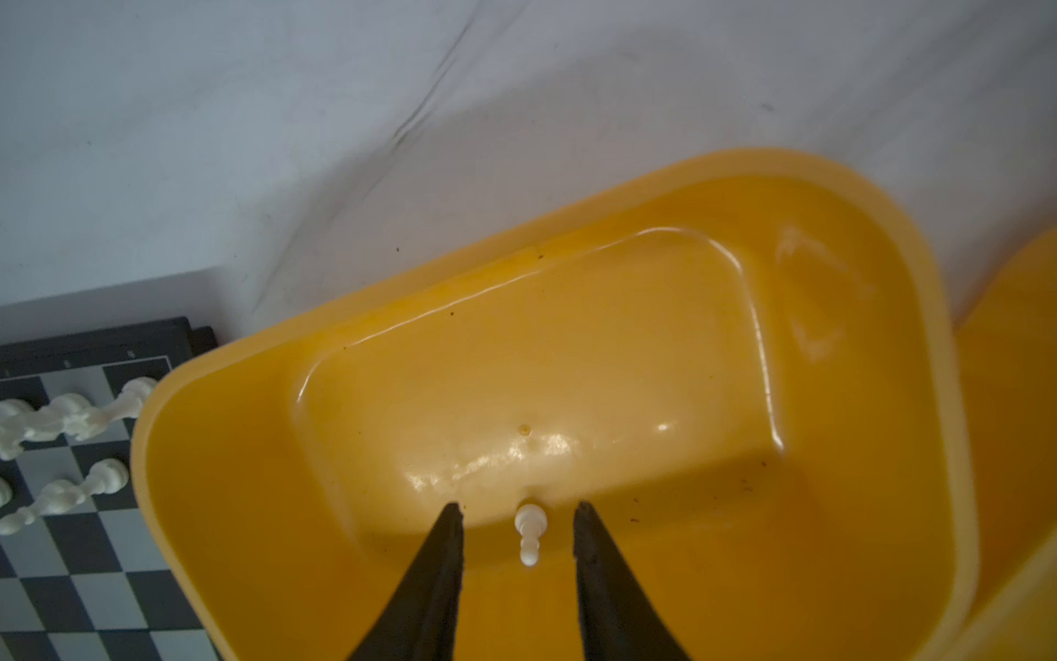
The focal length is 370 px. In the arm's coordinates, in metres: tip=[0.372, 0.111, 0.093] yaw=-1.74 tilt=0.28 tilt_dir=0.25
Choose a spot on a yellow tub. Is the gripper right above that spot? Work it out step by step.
Yellow tub: pixel (684, 354)
Going straight down, the gripper lands at: (531, 391)
Error right in the picture ≈ 0.066 m
Error up in the picture ≈ 0.018 m
Picture right, in the arm's axes = (cos(yaw), sin(yaw)) = (cos(-1.74), sin(-1.74)) = (-0.168, -0.986)
Picture up, in the arm's axes = (-sin(yaw), cos(yaw)) = (0.986, -0.168)
Move = error right × picture right + error up × picture up = 0.066 × (-0.168, -0.986) + 0.018 × (0.986, -0.168) = (0.007, -0.068) m
Target = tip + move = (0.372, 0.111) + (0.007, -0.068) = (0.379, 0.043) m
Length of the move = √(0.007² + (-0.068)²) = 0.068 m
Lined up (within 0.02 m)? 0.068 ≥ 0.02, so no
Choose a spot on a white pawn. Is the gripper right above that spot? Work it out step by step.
White pawn: pixel (530, 519)
Going straight down, the gripper lands at: (531, 391)
Error right in the picture ≈ -0.001 m
Error up in the picture ≈ -0.061 m
Picture right, in the arm's axes = (cos(yaw), sin(yaw)) = (cos(-1.74), sin(-1.74)) = (-0.168, -0.986)
Picture up, in the arm's axes = (-sin(yaw), cos(yaw)) = (0.986, -0.168)
Move = error right × picture right + error up × picture up = -0.001 × (-0.168, -0.986) + (-0.061) × (0.986, -0.168) = (-0.060, 0.011) m
Target = tip + move = (0.372, 0.111) + (-0.060, 0.011) = (0.312, 0.122) m
Length of the move = √((-0.060)² + 0.011²) = 0.061 m
Lined up (within 0.02 m)? 0.061 ≥ 0.02, so no
